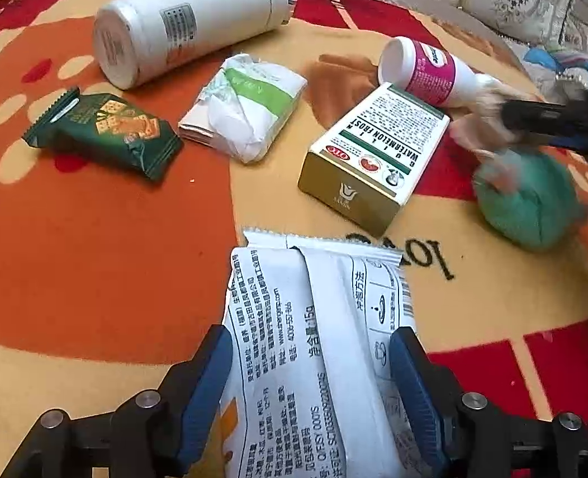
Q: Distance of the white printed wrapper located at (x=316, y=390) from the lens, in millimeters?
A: roughly 103 mm
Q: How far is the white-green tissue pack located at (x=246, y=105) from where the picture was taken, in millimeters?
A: roughly 173 mm
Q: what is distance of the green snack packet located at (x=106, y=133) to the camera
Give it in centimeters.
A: roughly 14.6 cm
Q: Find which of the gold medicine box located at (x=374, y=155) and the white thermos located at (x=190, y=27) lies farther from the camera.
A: the white thermos
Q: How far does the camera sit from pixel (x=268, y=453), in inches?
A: roughly 3.7 in
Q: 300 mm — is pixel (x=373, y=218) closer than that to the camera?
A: yes
